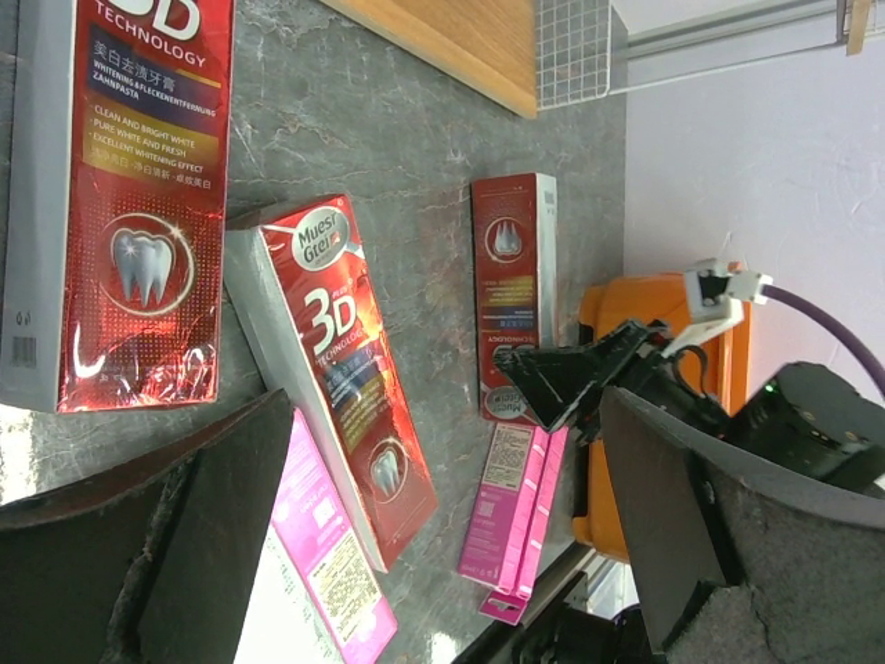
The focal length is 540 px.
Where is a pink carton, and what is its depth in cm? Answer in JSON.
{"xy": [508, 490], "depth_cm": 44.9}
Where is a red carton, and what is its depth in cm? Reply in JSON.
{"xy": [515, 208], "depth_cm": 41.4}
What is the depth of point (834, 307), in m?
0.714
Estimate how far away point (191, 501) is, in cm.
9.2
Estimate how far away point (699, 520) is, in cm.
9.0
